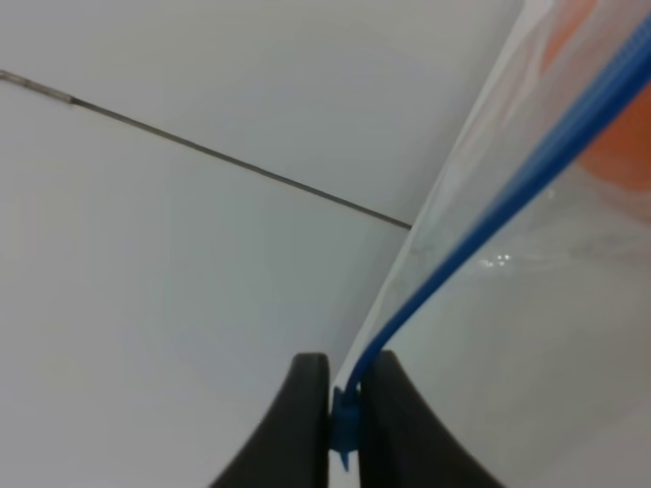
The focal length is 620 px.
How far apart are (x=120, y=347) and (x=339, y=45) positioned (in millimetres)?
195

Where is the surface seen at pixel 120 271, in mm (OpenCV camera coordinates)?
(-107, 16, 326)

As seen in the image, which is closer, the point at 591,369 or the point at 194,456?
the point at 591,369

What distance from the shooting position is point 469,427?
26.3cm

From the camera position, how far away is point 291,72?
0.966 ft

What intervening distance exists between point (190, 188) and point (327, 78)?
0.088m

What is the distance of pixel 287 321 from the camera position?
328mm

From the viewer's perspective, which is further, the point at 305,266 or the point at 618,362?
the point at 305,266

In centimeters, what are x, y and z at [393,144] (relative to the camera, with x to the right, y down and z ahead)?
(3.3, -4.7, 30.2)

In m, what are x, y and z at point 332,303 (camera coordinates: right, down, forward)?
(0.004, 0.033, 0.325)

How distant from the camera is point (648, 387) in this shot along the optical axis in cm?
21.1

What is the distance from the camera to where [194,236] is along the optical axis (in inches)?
12.58

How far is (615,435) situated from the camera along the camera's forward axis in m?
0.217

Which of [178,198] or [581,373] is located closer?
[581,373]

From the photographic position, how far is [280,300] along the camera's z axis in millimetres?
326

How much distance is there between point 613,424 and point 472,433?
0.200ft

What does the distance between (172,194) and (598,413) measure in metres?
0.215

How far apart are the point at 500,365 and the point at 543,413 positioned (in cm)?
2.5

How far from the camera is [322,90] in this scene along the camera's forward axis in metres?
0.296

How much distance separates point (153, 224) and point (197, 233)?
0.023 meters

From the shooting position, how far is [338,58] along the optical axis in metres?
0.292
